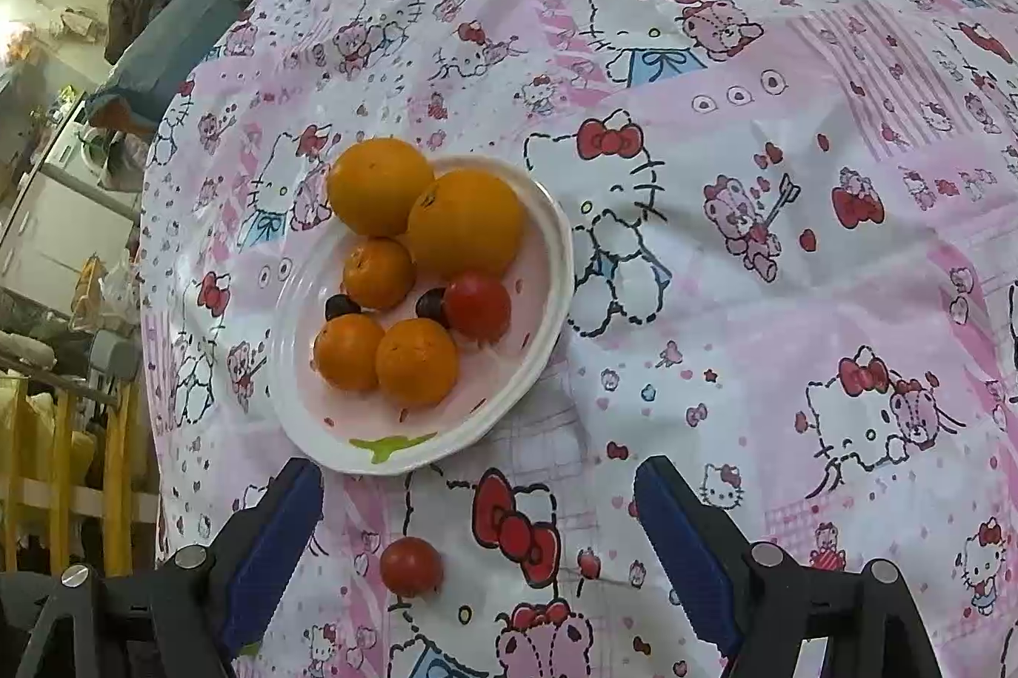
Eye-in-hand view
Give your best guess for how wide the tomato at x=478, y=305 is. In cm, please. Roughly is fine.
3 centimetres
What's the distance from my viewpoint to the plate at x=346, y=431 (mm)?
240 millimetres
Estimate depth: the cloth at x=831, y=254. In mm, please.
161 millimetres
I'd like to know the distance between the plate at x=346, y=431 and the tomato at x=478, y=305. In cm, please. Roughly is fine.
10 centimetres
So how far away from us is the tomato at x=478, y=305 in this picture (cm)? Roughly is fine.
22 centimetres
